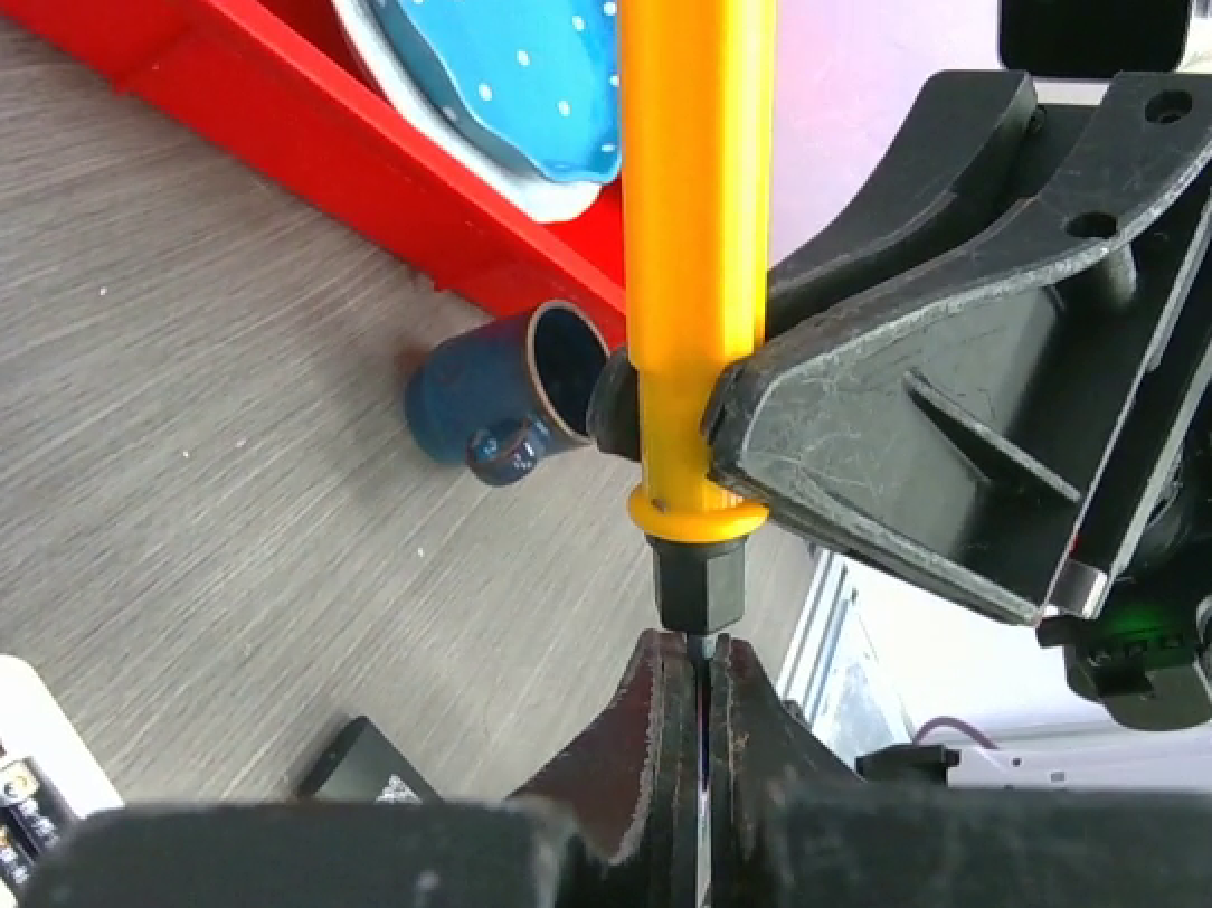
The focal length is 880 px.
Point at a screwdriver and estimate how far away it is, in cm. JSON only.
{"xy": [698, 59], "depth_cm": 8.8}
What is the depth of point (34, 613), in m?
0.254
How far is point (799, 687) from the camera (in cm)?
72.6
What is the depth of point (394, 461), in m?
0.386
